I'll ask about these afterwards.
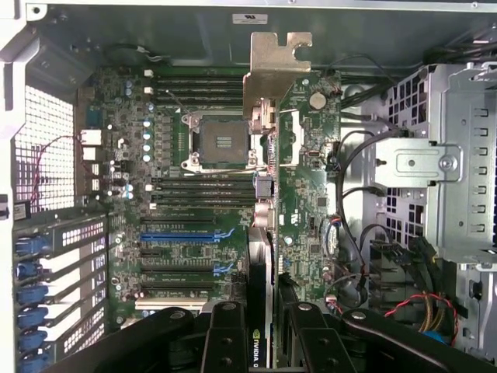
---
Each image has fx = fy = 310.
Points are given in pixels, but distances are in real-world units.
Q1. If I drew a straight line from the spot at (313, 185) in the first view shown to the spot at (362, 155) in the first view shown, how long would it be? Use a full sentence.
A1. The vector from the spot at (313, 185) in the first view shown to the spot at (362, 155) in the first view shown has a length of 7.6 cm.

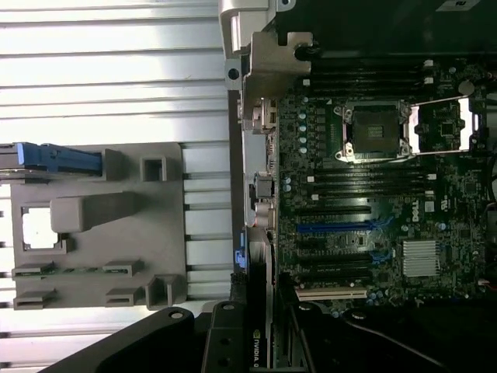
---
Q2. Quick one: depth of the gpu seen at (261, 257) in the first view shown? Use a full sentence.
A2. The z-distance from the camera to the gpu seen at (261, 257) in the first view shown is 13.6 cm.

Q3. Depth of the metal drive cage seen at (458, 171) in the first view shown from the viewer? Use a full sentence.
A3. The metal drive cage seen at (458, 171) in the first view shown is at a depth of 29.9 cm.

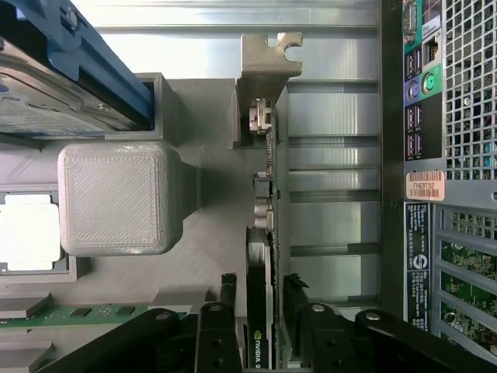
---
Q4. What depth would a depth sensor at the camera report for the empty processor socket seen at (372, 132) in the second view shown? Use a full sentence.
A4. The distance from the camera to the empty processor socket seen at (372, 132) in the second view shown is 37.5 cm.

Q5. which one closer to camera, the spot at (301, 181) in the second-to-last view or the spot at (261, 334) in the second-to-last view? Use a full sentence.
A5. From the camera's viewpoint, the closer of the spot at (301, 181) in the second-to-last view and the spot at (261, 334) in the second-to-last view is the spot at (261, 334) in the second-to-last view.

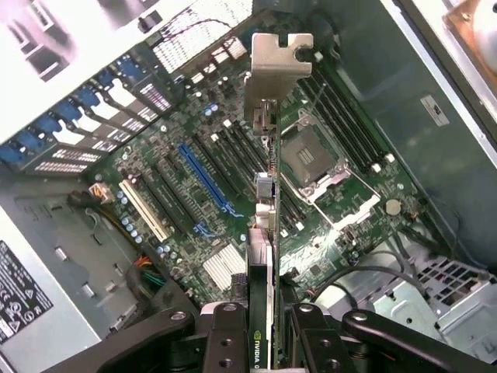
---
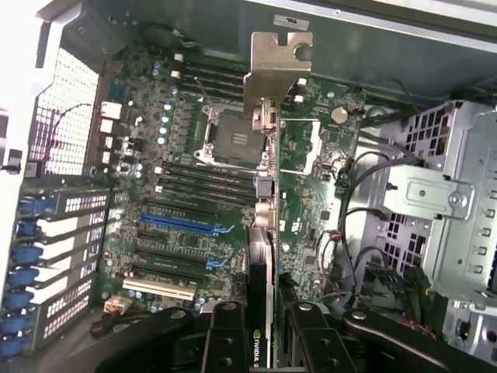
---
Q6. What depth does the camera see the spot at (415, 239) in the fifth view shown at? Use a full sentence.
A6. In camera coordinates, the spot at (415, 239) in the fifth view shown has a depth of 32.6 cm.

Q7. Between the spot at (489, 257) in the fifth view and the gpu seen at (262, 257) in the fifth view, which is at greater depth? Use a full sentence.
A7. Of the spot at (489, 257) in the fifth view and the gpu seen at (262, 257) in the fifth view, the more distant from the viewpoint is the spot at (489, 257) in the fifth view.

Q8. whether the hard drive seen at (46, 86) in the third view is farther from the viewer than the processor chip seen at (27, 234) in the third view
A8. No

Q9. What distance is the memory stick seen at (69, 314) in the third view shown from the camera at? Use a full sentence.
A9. The depth of the memory stick seen at (69, 314) in the third view shown is 20.0 cm.

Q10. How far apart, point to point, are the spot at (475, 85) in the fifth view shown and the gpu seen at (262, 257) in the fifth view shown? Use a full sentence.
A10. The 3D distance between the spot at (475, 85) in the fifth view shown and the gpu seen at (262, 257) in the fifth view shown comes to 31.3 cm.

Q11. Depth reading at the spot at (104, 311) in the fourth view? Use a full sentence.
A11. The depth of the spot at (104, 311) in the fourth view is 25.8 cm.

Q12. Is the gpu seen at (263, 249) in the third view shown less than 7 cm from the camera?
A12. No

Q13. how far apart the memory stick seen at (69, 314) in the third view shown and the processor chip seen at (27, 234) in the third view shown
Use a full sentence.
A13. The distance from the memory stick seen at (69, 314) in the third view shown to the processor chip seen at (27, 234) in the third view shown is 5.9 cm.

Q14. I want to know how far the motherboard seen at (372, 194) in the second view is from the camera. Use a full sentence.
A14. Seen from the camera, the motherboard seen at (372, 194) in the second view lies at a depth of 37.8 cm.

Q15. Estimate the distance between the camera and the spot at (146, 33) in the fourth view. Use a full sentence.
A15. The spot at (146, 33) in the fourth view lies at roughly 22.3 cm from the camera.

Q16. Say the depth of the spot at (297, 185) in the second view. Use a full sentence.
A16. Seen from the camera, the spot at (297, 185) in the second view lies at a depth of 37.8 cm.

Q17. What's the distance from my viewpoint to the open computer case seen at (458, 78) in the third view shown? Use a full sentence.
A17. From the lens, the open computer case seen at (458, 78) in the third view shown is about 15.7 cm away.

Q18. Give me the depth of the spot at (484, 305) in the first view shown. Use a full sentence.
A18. The range from the camera to the spot at (484, 305) in the first view shown is 28.2 cm.

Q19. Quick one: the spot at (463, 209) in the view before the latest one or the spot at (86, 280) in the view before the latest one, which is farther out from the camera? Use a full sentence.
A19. Depth comparison of the spot at (86, 280) in the view before the latest one and the spot at (463, 209) in the view before the latest one: the farther is the spot at (463, 209) in the view before the latest one.

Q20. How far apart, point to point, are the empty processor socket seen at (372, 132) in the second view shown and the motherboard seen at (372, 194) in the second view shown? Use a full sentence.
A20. The actual distance between the empty processor socket seen at (372, 132) in the second view shown and the motherboard seen at (372, 194) in the second view shown is close to 7.7 cm.

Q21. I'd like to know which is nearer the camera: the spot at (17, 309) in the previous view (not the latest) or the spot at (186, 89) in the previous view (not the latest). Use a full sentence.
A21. Weighing the spot at (17, 309) in the previous view (not the latest) against the spot at (186, 89) in the previous view (not the latest) for camera distance, the nearer is the spot at (17, 309) in the previous view (not the latest).

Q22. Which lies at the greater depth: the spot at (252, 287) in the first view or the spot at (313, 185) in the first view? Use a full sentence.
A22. Of the spot at (252, 287) in the first view and the spot at (313, 185) in the first view, the one sitting further away is the spot at (313, 185) in the first view.

